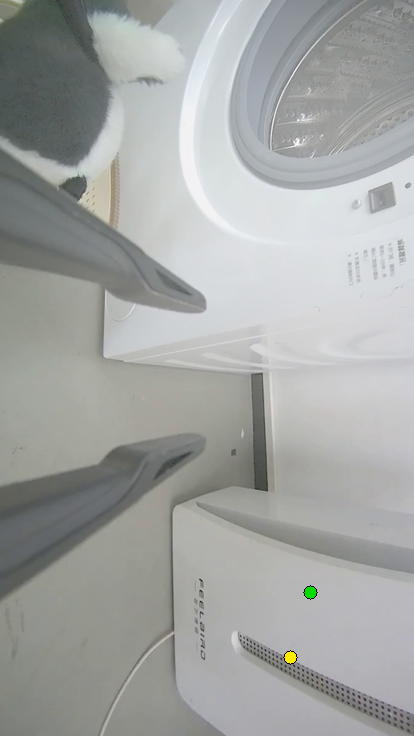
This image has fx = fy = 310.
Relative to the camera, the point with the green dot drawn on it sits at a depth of 42.4cm.
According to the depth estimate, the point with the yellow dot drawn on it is 43.2cm from the camera.
